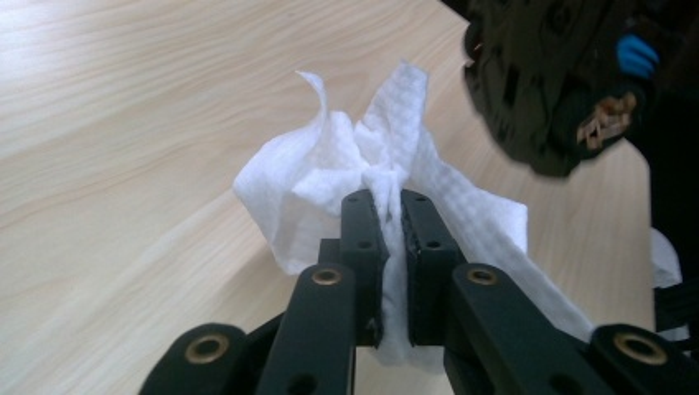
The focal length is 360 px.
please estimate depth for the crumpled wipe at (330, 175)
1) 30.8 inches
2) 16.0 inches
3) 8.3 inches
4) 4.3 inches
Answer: 4
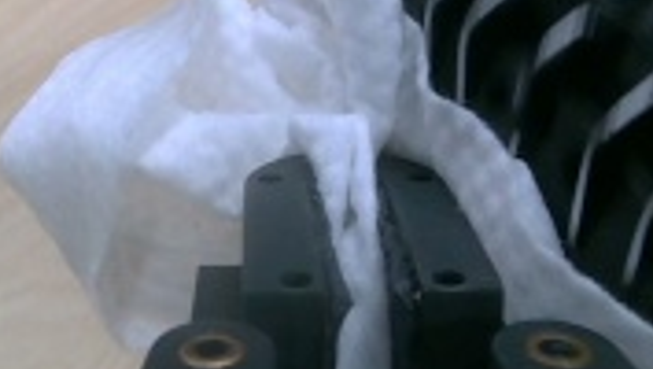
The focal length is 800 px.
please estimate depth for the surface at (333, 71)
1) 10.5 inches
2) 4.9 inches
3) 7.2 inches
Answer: 2
